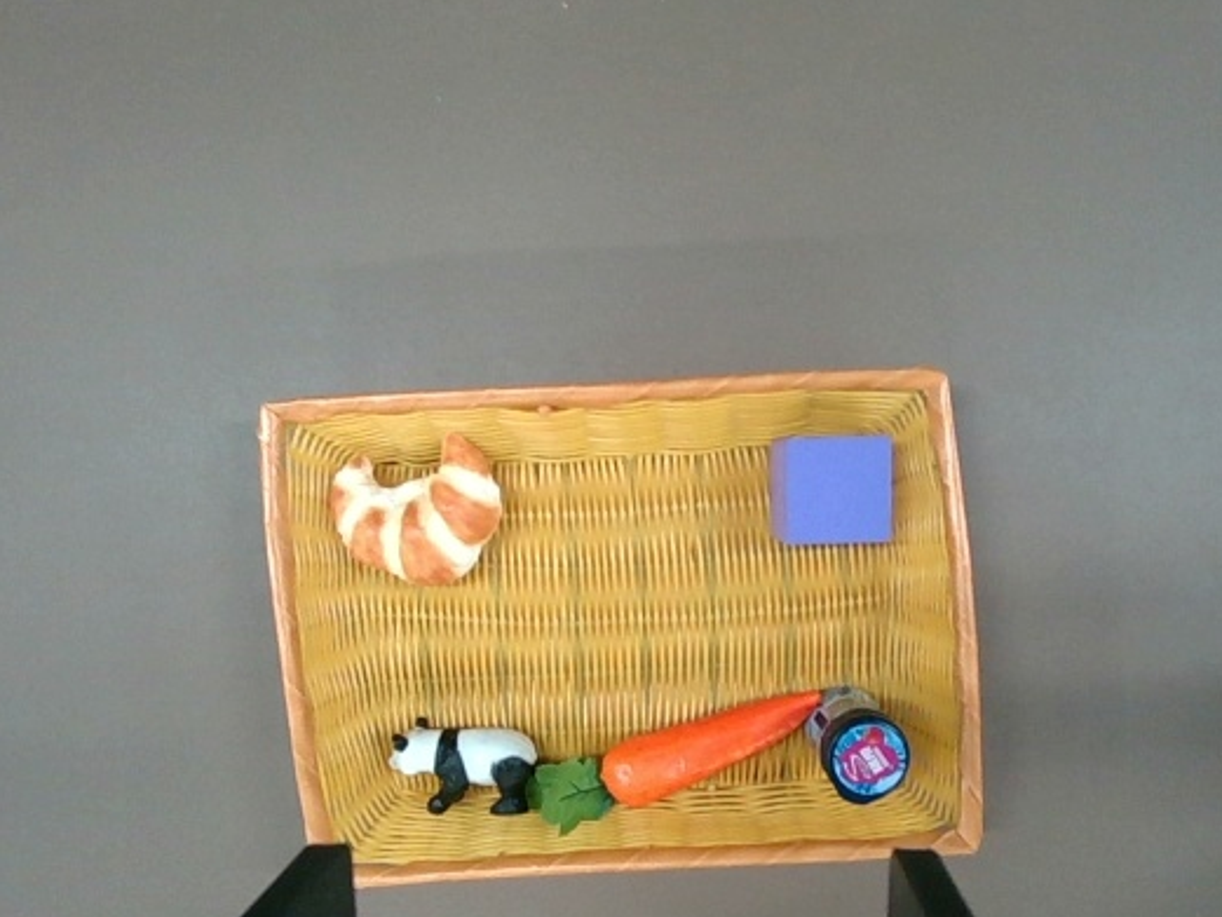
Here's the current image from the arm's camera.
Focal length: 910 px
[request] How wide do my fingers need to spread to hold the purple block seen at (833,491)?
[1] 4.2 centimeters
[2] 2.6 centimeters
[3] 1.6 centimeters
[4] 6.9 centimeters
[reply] [4]
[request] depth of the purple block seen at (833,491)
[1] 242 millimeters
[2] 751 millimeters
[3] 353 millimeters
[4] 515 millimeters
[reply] [4]
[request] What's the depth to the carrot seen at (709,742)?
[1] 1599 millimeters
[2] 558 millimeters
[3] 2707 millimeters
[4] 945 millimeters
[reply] [2]
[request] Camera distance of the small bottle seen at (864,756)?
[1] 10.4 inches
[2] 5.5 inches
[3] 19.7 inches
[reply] [3]
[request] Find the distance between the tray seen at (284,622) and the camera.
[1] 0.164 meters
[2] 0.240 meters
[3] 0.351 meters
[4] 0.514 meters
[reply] [4]
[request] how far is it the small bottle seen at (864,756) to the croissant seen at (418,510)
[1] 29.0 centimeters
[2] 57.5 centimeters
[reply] [1]
